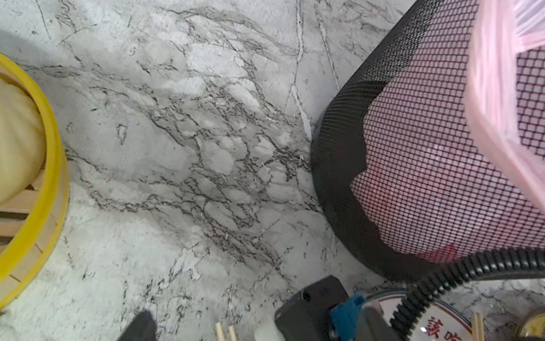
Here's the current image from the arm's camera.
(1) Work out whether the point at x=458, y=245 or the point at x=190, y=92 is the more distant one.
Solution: The point at x=190, y=92.
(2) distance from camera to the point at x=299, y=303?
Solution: 19.0cm.
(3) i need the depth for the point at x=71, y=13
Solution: 29.8cm.
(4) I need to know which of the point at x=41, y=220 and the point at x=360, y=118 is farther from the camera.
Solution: The point at x=360, y=118.
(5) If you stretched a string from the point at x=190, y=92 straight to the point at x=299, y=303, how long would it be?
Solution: 19.9cm.
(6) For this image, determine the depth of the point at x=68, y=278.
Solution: 25.0cm.
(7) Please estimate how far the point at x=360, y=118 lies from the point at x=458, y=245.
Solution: 10.2cm.
